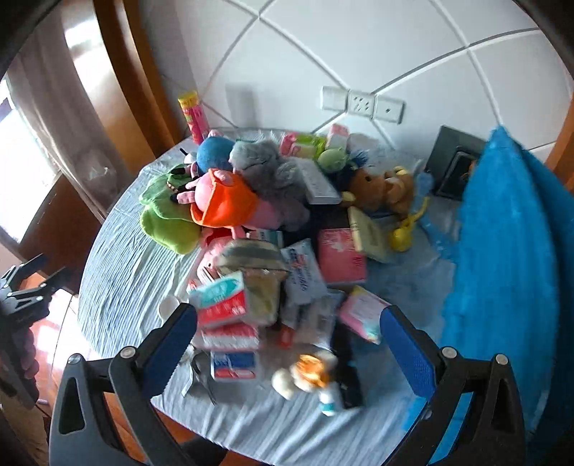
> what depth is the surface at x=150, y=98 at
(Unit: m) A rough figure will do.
0.60 m.
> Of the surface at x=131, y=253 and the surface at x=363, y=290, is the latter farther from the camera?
No.
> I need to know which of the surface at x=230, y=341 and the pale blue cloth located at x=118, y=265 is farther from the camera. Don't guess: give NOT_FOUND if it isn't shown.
The pale blue cloth located at x=118, y=265.
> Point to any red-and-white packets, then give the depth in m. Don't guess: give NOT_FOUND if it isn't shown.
x=230, y=315, 0.29 m
